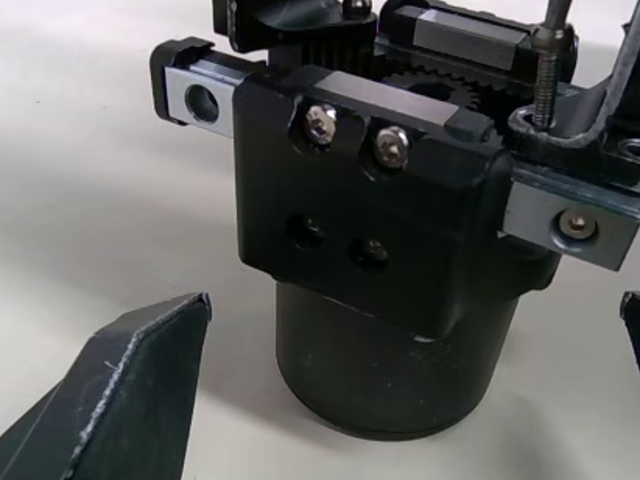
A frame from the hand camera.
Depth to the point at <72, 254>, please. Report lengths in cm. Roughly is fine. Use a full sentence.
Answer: Looking through the camera, the point at <72, 254> is about 15 centimeters away.
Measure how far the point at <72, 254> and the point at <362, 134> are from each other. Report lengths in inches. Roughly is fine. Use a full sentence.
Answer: Between the point at <72, 254> and the point at <362, 134>, the distance is 4 inches.
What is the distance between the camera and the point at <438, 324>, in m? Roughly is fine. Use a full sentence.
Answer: The estimated depth of the point at <438, 324> from the camera is 0.08 meters.
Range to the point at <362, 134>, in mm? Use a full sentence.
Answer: The point at <362, 134> lies at roughly 75 millimeters from the camera.
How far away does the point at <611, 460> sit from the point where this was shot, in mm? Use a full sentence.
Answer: Seen from the camera, the point at <611, 460> lies at a depth of 109 millimeters.
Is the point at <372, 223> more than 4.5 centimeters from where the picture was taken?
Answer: yep
